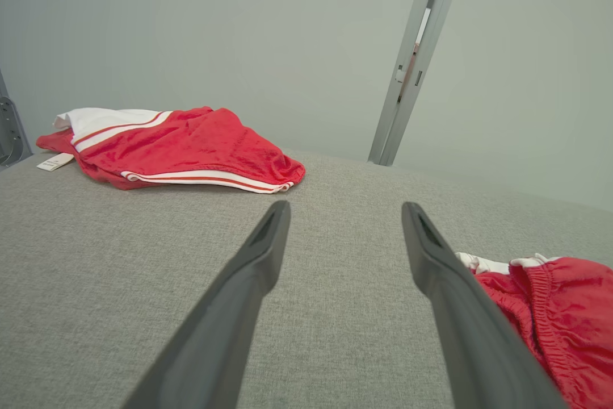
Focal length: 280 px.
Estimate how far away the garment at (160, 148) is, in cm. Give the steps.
Actual span ≈ 30.8 cm
Opposite edges: (37, 145), (281, 151)
Span in pixels = sqrt((281 - 37)^2 + (151 - 145)^2) = 244 px
Distance from the camera = focal length * actual span / span in pixels = 280 * 30.8 / 244 = 35.3 cm
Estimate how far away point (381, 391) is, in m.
0.177
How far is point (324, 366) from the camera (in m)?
0.182
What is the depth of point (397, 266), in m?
0.266
